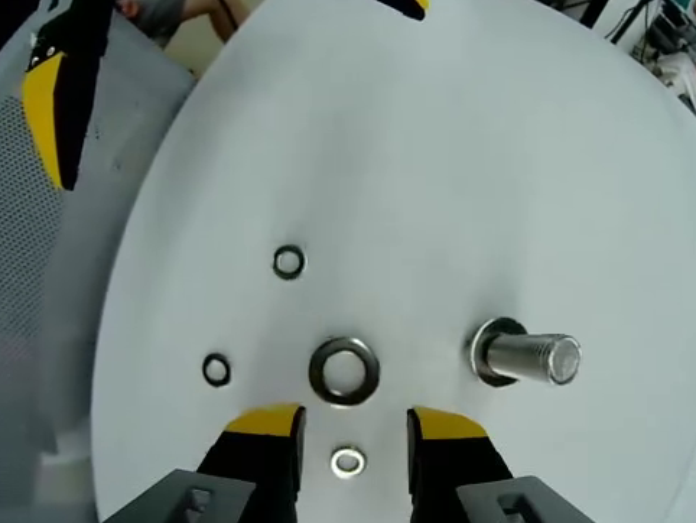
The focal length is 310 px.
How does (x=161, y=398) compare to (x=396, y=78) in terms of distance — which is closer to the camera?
(x=161, y=398)

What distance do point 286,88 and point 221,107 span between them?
49mm

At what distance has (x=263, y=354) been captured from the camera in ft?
0.493

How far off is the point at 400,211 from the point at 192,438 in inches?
7.00

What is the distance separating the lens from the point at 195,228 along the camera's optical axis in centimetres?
16.8

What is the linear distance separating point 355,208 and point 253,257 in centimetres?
6.2

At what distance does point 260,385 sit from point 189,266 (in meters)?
0.080

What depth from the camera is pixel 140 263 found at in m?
0.165

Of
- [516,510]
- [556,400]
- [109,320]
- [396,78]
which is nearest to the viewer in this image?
[516,510]

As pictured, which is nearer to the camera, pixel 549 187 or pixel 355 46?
pixel 549 187

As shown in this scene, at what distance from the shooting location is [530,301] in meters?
0.151

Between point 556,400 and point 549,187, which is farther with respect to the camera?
point 549,187

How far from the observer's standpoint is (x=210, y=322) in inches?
6.11

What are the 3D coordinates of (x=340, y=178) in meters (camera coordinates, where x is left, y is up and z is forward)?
(0.004, 0.048, 0.171)

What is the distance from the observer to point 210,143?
0.599 ft

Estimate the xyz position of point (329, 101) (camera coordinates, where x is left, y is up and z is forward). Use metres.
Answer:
(0.012, 0.107, 0.186)

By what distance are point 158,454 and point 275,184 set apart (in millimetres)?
186

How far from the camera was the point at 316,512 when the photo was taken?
128mm

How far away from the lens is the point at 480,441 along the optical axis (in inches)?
2.85

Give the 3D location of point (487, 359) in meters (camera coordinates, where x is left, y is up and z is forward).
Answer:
(-0.067, -0.046, 0.130)

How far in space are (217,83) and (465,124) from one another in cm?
18.8

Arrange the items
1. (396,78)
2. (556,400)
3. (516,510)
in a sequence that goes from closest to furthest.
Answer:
(516,510) < (556,400) < (396,78)

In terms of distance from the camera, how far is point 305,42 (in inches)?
8.01
